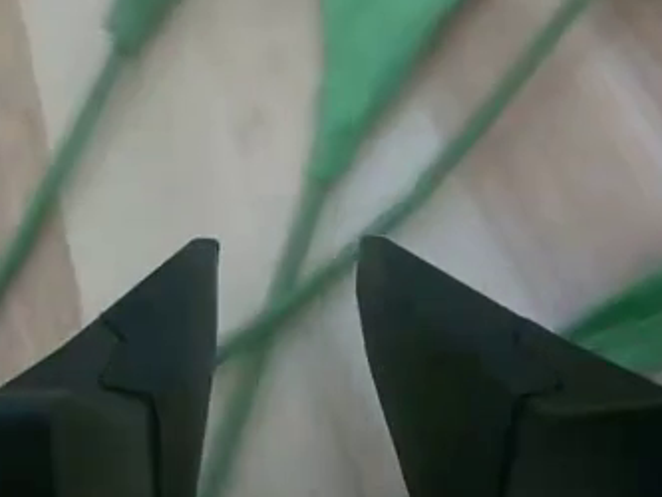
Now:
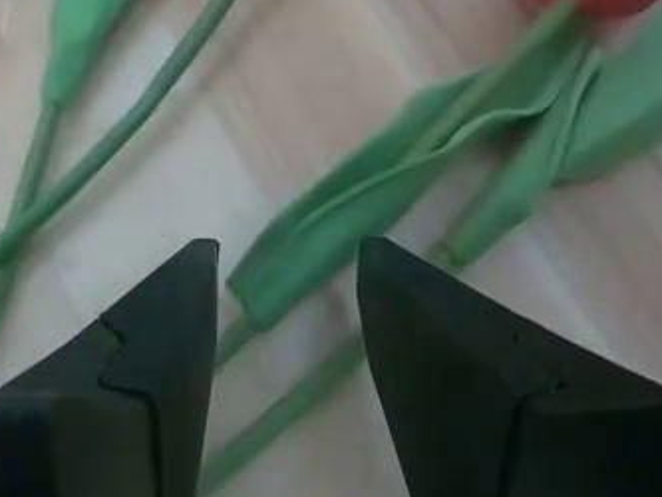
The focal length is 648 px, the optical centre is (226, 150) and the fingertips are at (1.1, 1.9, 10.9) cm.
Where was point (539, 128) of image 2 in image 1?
out of view
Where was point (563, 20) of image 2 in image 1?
out of view
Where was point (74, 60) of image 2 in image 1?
[345, 141]
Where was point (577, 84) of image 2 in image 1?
out of view
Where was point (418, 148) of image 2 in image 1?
out of view
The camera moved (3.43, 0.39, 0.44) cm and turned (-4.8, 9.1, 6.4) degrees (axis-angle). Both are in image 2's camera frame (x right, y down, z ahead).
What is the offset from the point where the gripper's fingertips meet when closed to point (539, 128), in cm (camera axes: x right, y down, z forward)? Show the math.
Same point in image 1: out of view, so can't triangulate
Depth ≈ 12.3 cm
Right of the camera = (x - centre x) * depth / focal length = (539 - 226) * 12.3 / 648 = 5.9 cm
Down from the camera = (y - centre y) * depth / focal length = (128 - 150) * 12.3 / 648 = -0.4 cm
Offset = (right, down, depth) - fingertips = (5.9, -0.4, 12.3) - (1.1, 1.9, 10.9) = (4.8, -2.3, 1.4) cm
Between the fingers? no
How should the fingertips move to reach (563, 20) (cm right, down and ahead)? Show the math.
Same point in image 1: out of view, so can't triangulate
Depth ≈ 12.4 cm
Right of the camera = (x - centre x) * depth / focal length = (563 - 226) * 12.4 / 648 = 6.4 cm
Down from the camera = (y - centre y) * depth / focal length = (20 - 150) * 12.4 / 648 = -2.5 cm
Offset = (right, down, depth) - fingertips = (6.4, -2.5, 12.4) - (1.1, 1.9, 10.9) = (5.3, -4.4, 1.5) cm
Between the fingers? no
